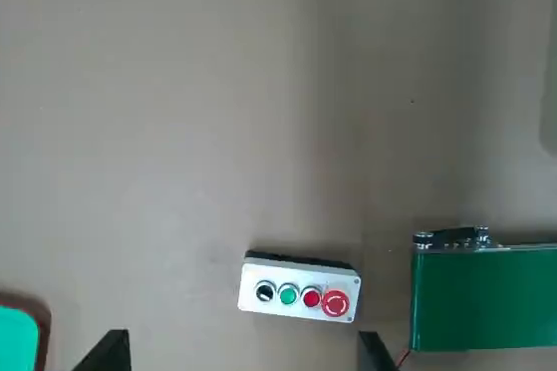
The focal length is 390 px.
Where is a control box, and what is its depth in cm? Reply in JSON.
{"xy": [281, 285], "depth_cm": 54.8}
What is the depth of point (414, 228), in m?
0.61
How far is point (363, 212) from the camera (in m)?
0.60
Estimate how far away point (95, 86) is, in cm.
56.3
